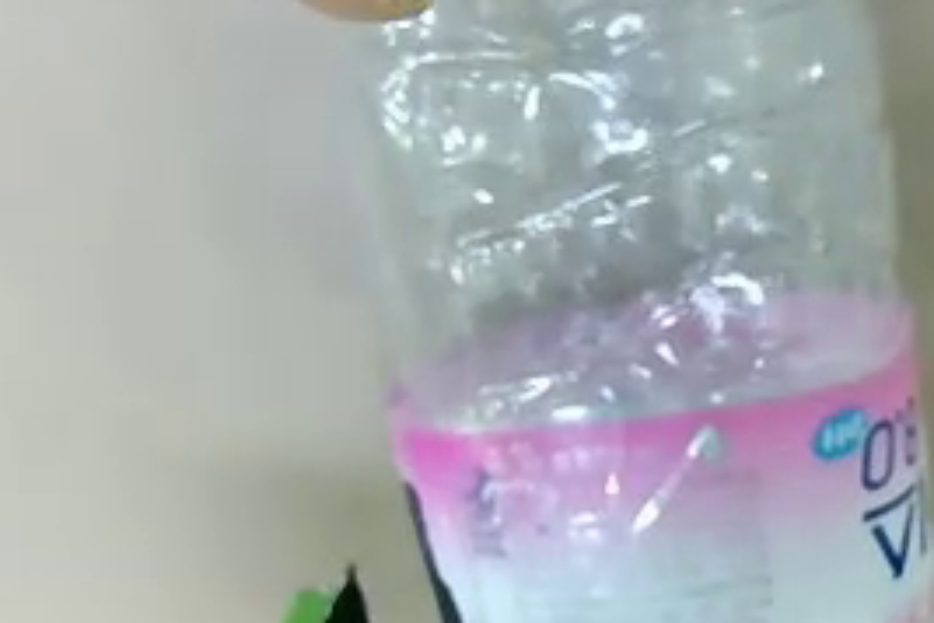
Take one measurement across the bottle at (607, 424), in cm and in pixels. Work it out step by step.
Actual span: about 5.1 cm
Opposite edges: (398, 445), (916, 395)
Span in the image = sqrt((916 - 398)^2 + (445 - 395)^2) = 520 px
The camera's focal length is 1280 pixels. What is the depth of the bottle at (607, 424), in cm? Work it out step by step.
Distance from the camera = focal length * actual span / span in the image = 1280 * 5.1 / 520 = 12.6 cm
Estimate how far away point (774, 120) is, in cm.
11.5
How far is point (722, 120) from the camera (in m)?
0.116
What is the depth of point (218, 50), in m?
0.155
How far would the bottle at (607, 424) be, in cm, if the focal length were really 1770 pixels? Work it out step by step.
Distance from the camera = focal length * actual span / span in the image = 1770 * 5.1 / 520 = 17.4 cm
